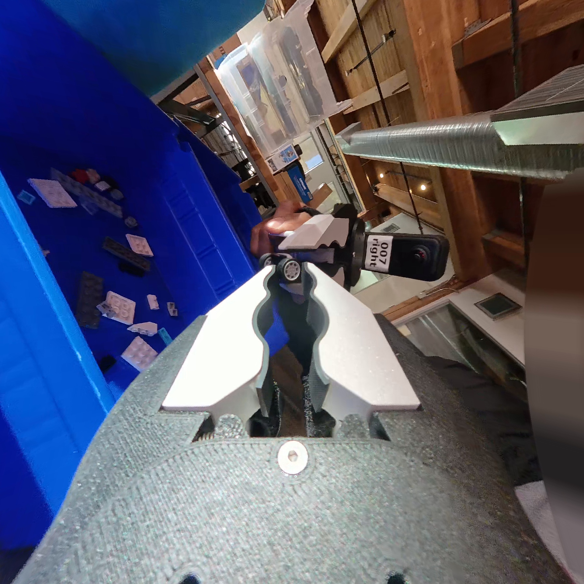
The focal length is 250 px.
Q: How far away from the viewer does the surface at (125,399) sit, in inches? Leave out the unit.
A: 2.6
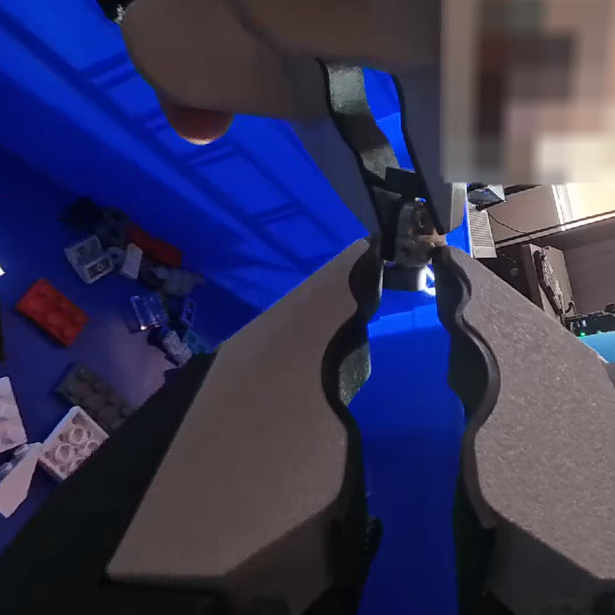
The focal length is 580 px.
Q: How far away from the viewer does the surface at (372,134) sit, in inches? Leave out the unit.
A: 6.1
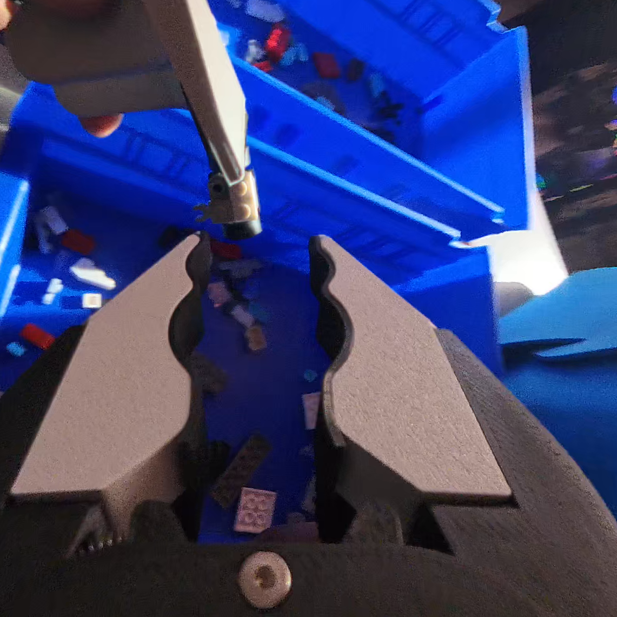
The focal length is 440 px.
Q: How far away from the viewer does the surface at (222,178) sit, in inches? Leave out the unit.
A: 5.5
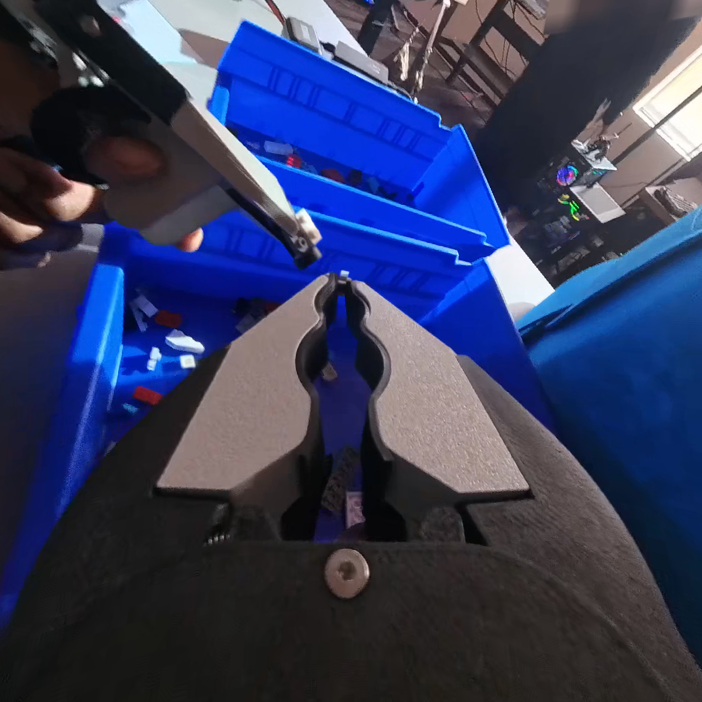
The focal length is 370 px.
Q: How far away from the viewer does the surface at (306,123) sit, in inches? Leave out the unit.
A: 16.7
